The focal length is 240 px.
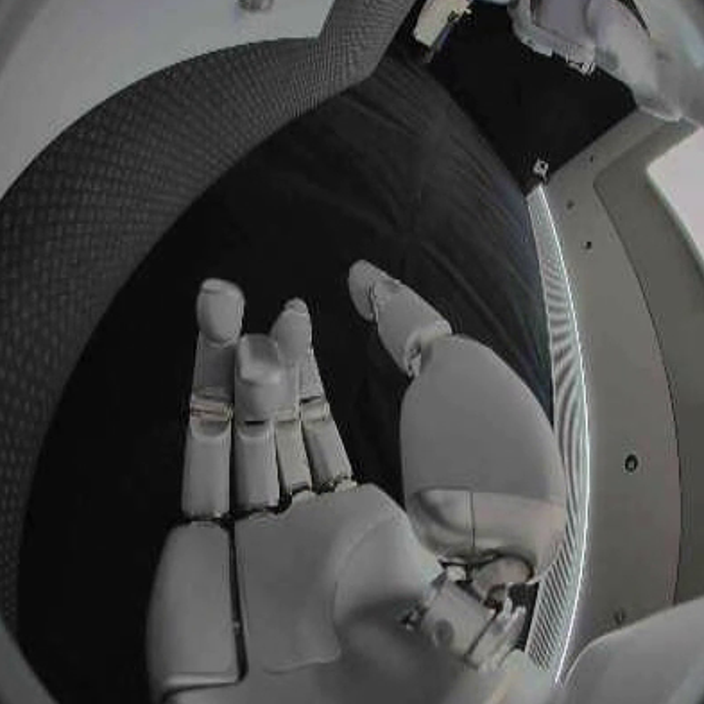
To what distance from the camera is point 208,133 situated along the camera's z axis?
0.170m

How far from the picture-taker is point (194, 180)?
0.637 ft

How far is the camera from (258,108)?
21.3 centimetres

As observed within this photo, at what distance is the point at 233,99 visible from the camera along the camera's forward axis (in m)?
0.168

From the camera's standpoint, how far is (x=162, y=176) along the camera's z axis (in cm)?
14.8

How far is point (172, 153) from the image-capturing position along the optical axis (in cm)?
14.4

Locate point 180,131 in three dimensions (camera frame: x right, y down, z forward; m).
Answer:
(-0.144, -0.145, 0.137)

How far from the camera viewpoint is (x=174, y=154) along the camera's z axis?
14.7 cm

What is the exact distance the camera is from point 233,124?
195mm

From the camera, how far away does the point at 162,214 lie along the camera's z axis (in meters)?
0.176
